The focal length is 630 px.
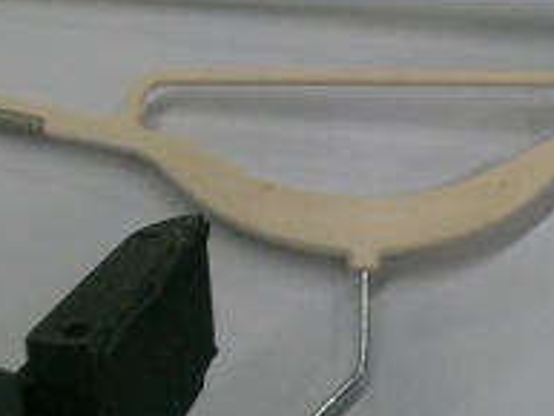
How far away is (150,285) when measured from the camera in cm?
8.2

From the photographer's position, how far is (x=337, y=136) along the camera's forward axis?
0.21 metres

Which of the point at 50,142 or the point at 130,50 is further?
the point at 130,50

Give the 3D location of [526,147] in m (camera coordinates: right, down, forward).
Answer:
(0.086, -0.021, 0.205)

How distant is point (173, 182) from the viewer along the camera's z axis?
198mm

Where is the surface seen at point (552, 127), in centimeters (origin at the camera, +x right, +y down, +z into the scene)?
(9.8, -2.9, 21.1)

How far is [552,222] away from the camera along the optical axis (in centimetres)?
18.9

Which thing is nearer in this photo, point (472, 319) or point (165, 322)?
point (165, 322)

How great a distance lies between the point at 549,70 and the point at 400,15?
64 mm

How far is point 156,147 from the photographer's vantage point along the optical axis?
0.20 m

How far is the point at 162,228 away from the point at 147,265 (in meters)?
0.01

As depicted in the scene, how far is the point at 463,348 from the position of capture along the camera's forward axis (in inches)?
6.53

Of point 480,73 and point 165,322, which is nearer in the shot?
point 165,322

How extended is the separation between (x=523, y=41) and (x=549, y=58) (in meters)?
0.01

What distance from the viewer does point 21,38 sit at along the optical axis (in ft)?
0.81

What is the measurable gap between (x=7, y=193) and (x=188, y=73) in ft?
0.23

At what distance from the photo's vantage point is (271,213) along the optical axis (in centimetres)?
19.1
